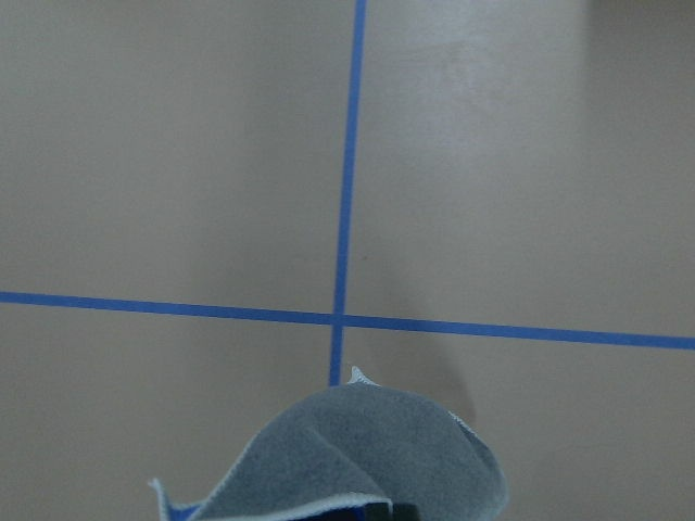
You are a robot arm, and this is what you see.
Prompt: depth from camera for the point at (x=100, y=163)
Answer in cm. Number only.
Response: 48.4

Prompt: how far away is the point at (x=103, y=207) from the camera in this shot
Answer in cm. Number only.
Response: 47.9

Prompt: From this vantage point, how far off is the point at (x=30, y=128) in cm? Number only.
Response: 49.3

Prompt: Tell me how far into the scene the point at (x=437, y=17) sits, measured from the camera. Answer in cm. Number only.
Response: 47.1

